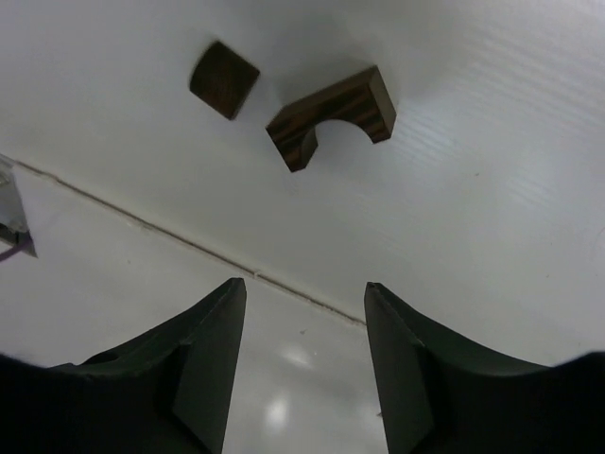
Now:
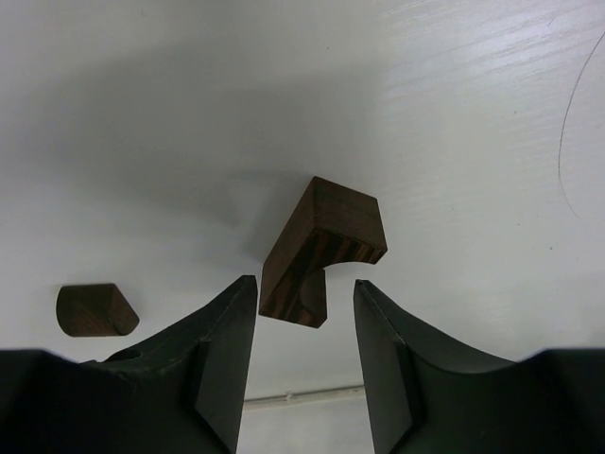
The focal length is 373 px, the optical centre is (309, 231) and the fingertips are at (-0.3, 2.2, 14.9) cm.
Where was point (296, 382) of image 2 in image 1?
[266, 264]
